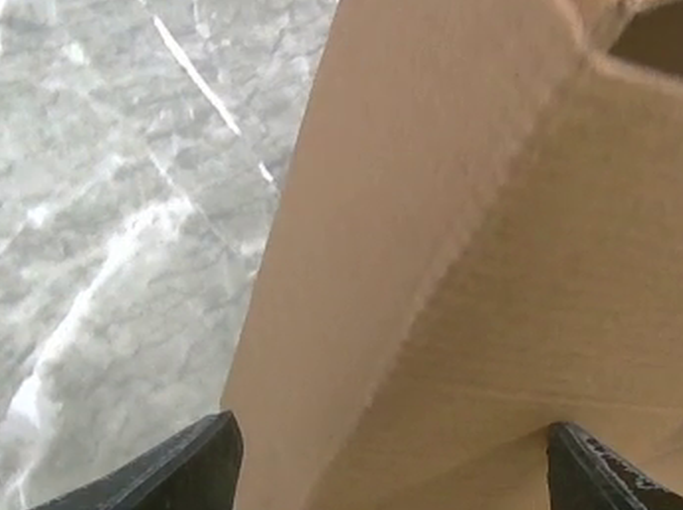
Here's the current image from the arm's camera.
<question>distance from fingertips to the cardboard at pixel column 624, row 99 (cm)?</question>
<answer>Approx. 8.4 cm</answer>
